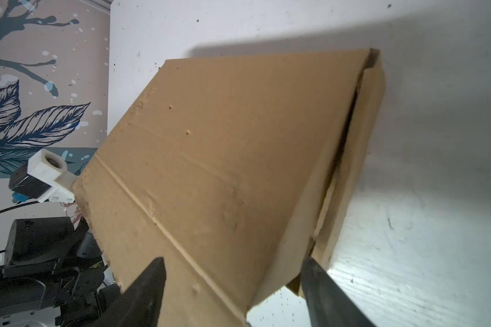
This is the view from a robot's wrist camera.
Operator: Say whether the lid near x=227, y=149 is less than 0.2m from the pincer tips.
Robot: yes
